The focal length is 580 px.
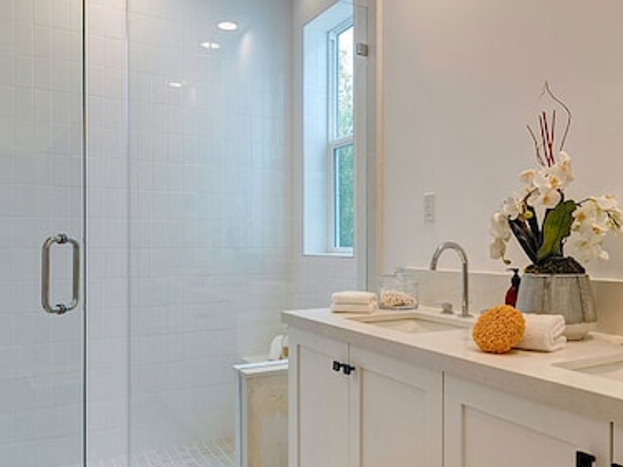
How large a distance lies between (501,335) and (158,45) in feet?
6.61

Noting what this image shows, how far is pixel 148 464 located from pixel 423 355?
159cm

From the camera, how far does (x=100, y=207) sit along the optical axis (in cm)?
286

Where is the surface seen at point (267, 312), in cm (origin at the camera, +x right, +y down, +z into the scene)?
(-19, 35, 263)

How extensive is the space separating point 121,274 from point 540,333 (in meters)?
2.12

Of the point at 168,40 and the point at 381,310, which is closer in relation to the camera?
the point at 381,310

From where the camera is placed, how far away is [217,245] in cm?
259

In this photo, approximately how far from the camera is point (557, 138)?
1.61 m

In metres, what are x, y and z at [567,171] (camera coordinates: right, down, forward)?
(0.65, -0.16, 1.41)

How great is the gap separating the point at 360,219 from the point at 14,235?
1.35 meters

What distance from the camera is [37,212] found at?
7.75 ft

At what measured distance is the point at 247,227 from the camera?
262 centimetres

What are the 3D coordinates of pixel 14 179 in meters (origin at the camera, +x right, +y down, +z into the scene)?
(-1.10, -0.20, 2.28)

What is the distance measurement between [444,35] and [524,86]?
0.48 m

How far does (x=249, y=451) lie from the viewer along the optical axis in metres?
2.34

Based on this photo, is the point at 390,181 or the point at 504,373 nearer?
the point at 504,373

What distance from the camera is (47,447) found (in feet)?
7.23

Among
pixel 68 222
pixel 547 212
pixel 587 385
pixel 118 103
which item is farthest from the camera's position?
pixel 118 103

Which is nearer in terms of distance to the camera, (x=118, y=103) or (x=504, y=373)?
(x=504, y=373)

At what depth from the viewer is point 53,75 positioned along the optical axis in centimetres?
221

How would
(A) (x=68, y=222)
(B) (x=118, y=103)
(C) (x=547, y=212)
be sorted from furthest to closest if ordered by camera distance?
(B) (x=118, y=103)
(A) (x=68, y=222)
(C) (x=547, y=212)

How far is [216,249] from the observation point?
2586 millimetres

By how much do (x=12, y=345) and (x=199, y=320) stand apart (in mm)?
699
